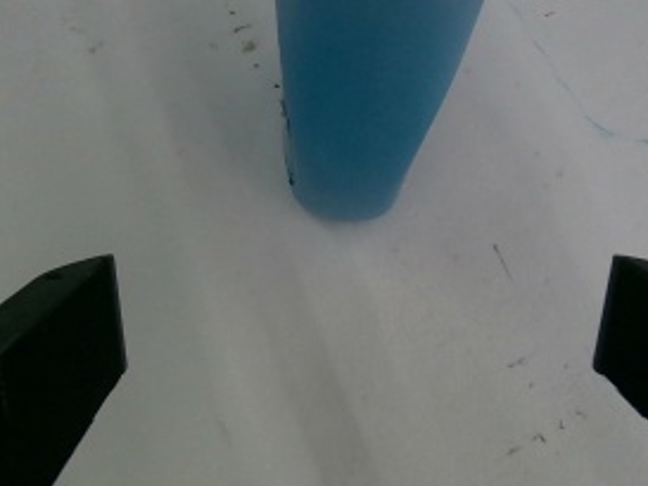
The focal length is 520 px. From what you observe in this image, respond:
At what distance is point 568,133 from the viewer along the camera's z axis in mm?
220

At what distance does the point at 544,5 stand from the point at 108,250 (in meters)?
0.22

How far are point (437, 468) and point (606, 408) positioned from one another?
0.222 feet

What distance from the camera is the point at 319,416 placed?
0.19 meters

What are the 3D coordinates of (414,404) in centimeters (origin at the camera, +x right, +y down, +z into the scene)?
(3.4, 6.1, 19.4)

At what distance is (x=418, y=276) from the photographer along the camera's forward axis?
8.08 inches

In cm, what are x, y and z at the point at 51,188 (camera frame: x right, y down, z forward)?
(-11.3, -2.3, 21.1)

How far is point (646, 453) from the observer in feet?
0.63

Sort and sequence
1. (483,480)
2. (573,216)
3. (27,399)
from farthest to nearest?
(573,216), (483,480), (27,399)

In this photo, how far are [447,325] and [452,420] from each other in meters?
0.04

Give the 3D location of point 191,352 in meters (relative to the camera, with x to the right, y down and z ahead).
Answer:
(-0.051, 0.042, 0.197)

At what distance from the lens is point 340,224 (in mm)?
209

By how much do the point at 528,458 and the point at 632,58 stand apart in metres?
0.18

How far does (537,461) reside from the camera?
0.19 metres

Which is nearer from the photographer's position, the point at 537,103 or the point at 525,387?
the point at 525,387

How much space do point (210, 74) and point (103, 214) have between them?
0.07 metres

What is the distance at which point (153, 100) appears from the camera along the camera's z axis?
0.22m

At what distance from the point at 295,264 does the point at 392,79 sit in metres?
0.10

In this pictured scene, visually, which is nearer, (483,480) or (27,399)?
(27,399)

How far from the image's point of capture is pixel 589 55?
0.23 m

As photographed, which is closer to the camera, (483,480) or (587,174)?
(483,480)

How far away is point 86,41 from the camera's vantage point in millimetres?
226

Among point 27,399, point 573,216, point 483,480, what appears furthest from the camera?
point 573,216
